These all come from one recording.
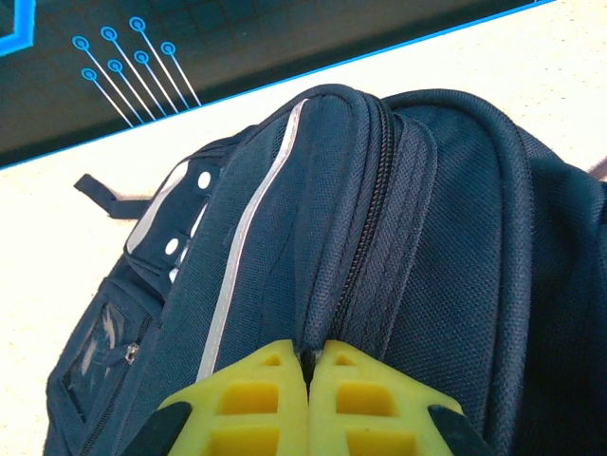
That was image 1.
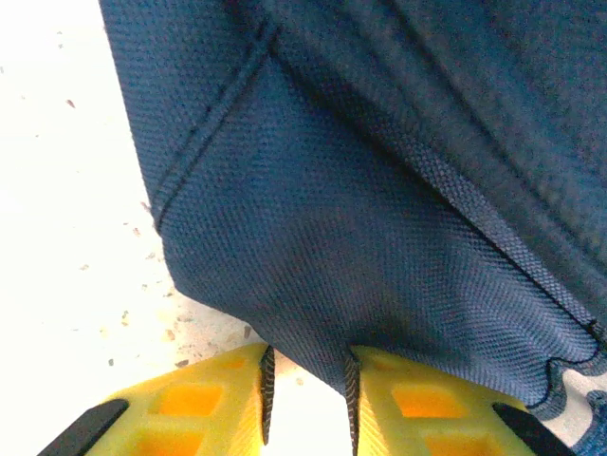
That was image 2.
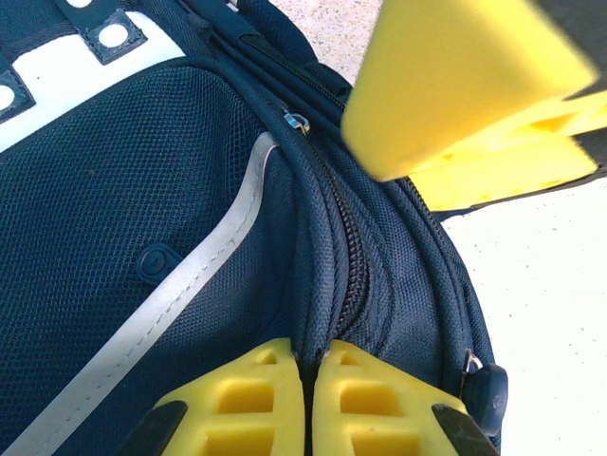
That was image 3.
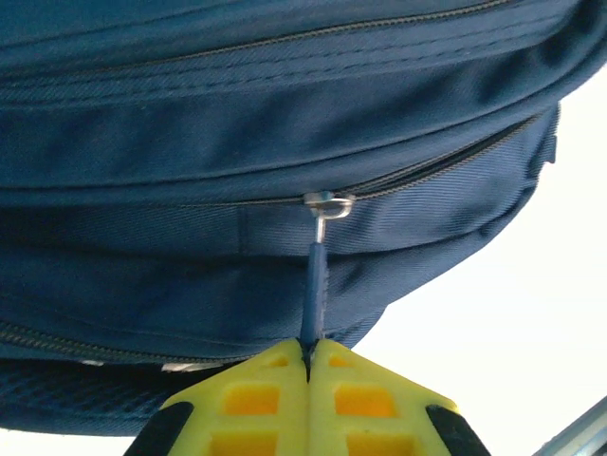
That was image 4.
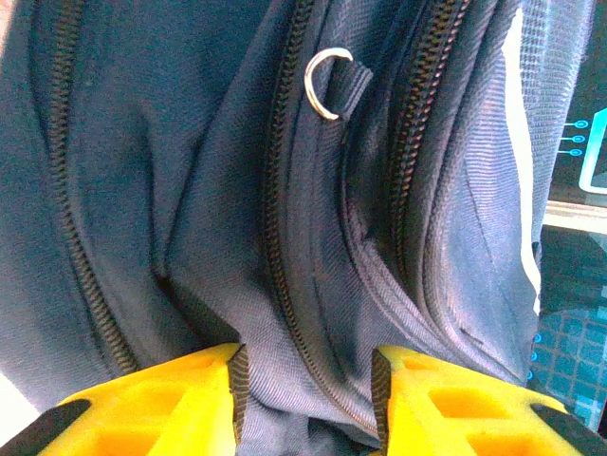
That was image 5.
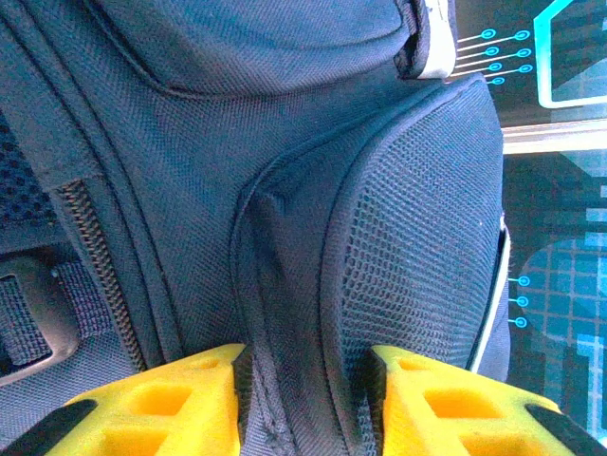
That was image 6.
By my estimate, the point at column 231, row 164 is 9.5 cm from the camera.
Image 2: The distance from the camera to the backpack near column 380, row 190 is 8.1 cm.
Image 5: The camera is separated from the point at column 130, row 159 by 8.9 cm.
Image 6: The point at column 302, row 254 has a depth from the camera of 9.1 cm.
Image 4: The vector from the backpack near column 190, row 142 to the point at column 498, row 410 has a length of 27.2 cm.
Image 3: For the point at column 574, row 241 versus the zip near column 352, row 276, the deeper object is the point at column 574, row 241.
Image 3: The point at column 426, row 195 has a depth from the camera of 12.3 cm.
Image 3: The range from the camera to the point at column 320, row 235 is 8.4 cm.
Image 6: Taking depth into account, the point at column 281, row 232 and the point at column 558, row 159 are 74.5 cm apart.
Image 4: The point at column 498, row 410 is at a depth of 25.5 cm.
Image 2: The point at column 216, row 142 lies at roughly 7.4 cm from the camera.
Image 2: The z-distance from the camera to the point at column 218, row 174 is 7.6 cm.
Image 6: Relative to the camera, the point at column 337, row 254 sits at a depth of 8.8 cm.
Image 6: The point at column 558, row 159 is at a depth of 66.1 cm.
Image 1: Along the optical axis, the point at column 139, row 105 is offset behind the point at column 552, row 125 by 12.1 cm.
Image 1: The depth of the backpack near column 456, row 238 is 9.5 cm.
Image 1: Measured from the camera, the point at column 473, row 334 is 8.3 cm away.
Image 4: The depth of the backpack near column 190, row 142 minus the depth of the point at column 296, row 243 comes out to -2.0 cm.
